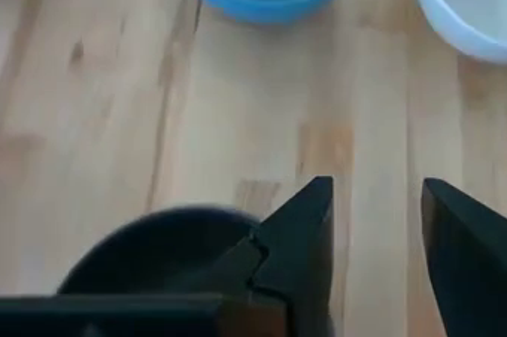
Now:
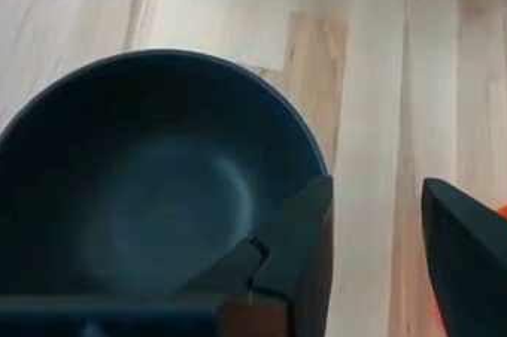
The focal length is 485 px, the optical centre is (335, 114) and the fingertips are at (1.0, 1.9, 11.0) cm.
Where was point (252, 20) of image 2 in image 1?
[264, 135]
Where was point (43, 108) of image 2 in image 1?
[95, 258]
